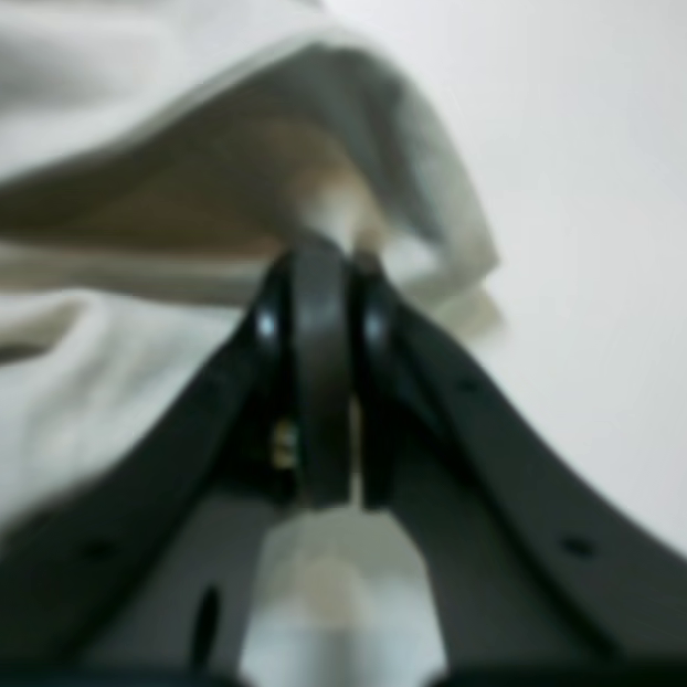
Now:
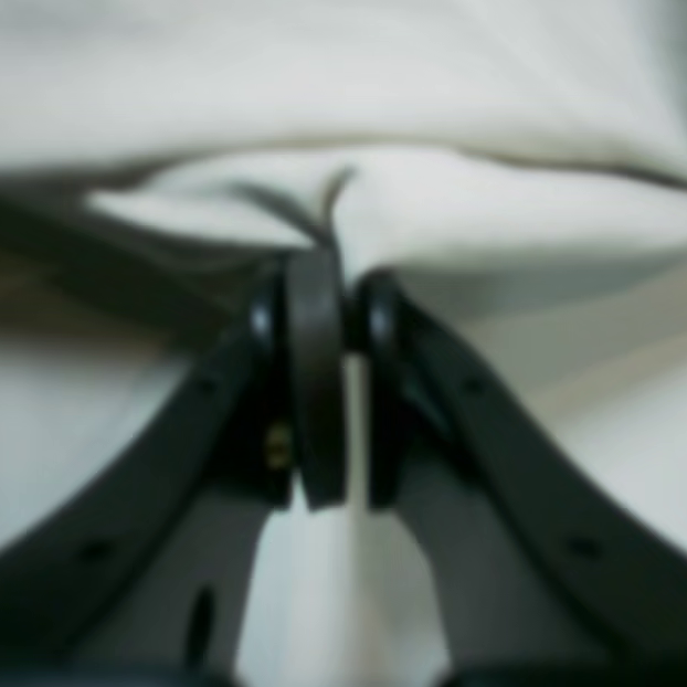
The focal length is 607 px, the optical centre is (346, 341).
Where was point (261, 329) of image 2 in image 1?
on the gripper
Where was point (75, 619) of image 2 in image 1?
on the gripper
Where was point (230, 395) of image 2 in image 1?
on the gripper
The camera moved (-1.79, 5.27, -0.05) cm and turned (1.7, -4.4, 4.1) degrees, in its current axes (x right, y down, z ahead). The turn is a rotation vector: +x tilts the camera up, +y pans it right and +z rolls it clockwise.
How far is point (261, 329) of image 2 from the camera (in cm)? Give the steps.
In image 1: it moves with the camera, so can't triangulate
Depth ≈ 9.6 cm
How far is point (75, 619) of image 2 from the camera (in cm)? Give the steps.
In image 1: it moves with the camera, so can't triangulate
Depth ≈ 4.9 cm
